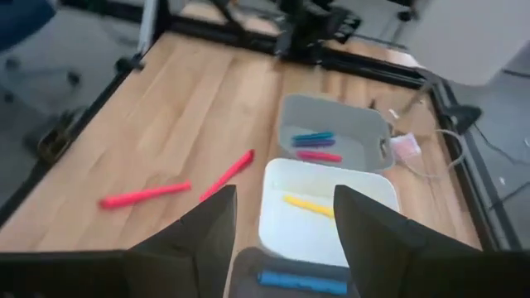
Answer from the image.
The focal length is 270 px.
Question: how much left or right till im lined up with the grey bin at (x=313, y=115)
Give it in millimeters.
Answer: 89 mm right.

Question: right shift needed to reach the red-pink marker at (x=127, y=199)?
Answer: Nope.

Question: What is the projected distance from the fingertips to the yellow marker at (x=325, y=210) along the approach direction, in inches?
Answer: 11.0 in.

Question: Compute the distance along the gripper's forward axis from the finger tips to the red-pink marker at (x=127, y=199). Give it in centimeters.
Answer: 25.7 cm.

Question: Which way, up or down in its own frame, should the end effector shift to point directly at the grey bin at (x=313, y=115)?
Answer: Down.

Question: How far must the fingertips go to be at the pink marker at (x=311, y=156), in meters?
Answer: 0.410 m.

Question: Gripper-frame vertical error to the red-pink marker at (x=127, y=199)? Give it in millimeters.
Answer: 154 mm down.

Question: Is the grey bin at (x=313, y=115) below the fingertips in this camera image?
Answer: Nope.

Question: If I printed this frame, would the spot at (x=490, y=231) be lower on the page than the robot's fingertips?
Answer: Yep.

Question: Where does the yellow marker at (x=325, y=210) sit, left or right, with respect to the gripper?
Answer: Right.

